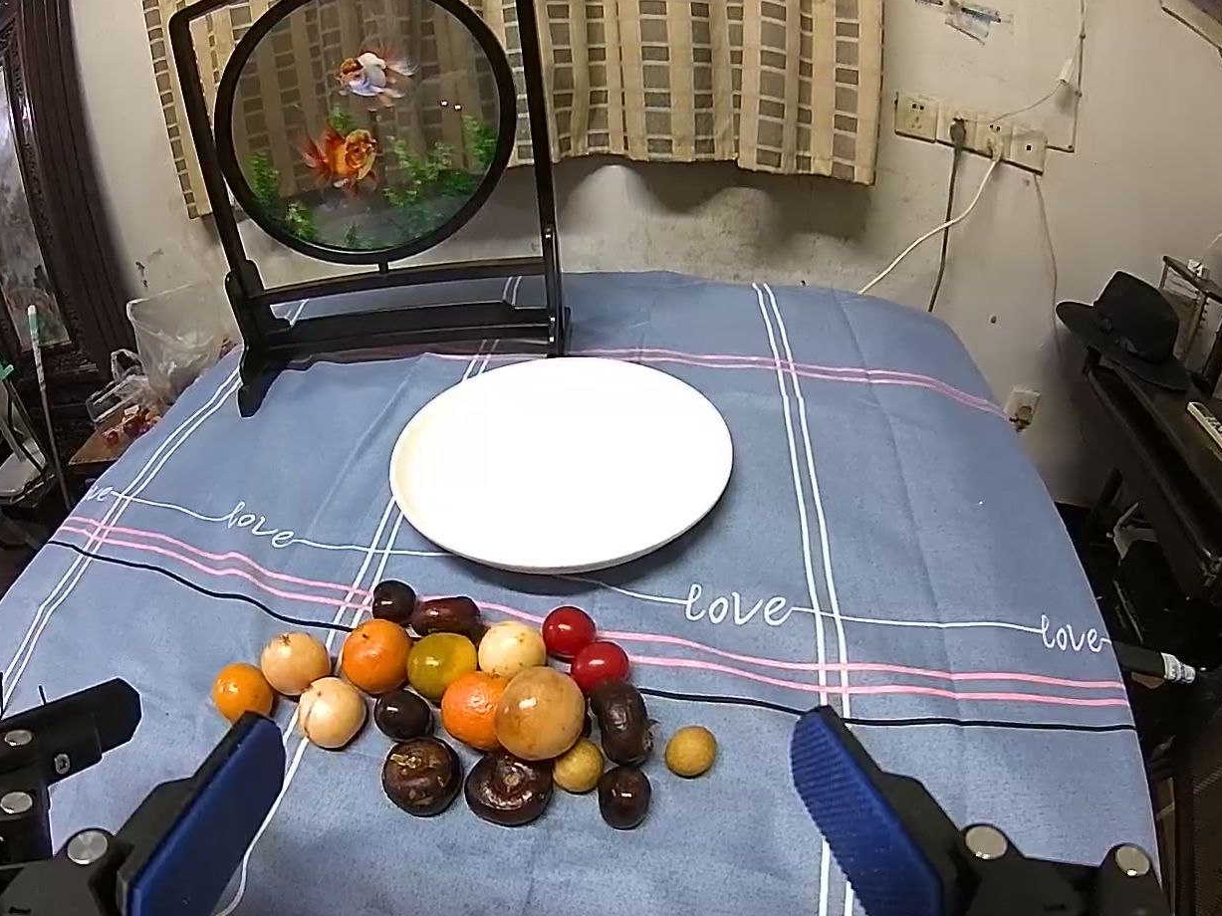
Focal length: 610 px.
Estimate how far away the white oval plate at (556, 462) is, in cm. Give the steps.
Real size ≈ 25.3 cm
Opposite edges: (389, 465), (731, 465)
Size in pixels = 731 - 389 = 342 px
Distance = focal length * real size / size in pixels = 610 * 25.3 / 342 = 45.1 cm
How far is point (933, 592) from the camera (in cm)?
34.2
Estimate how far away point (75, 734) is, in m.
0.111
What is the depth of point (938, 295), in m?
0.983
